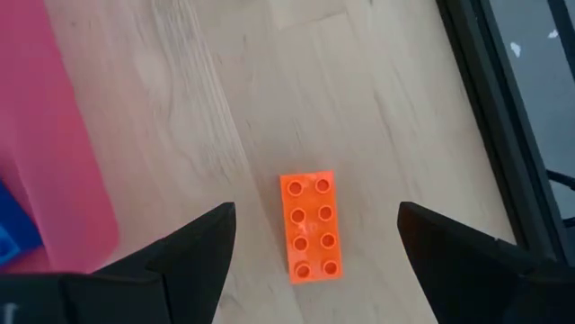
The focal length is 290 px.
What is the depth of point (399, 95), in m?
0.189
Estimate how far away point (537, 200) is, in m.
0.181
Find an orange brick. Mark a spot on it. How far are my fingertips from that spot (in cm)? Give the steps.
Where the fingertips would meet: pixel (317, 213), depth ≈ 10.9 cm
Orange brick: pixel (310, 227), depth ≈ 16.3 cm
Ahead = object depth - fingertip depth = 16.3 - 10.9 = 5.4 cm
Right of the fingertips ≈ 0.2 cm
Down from the fingertips ≈ 1.7 cm
Distance = √(ahead² + right² + down²) = √(5.4² + 0.2² + 1.7²) = 5.7 cm
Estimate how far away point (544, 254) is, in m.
0.182
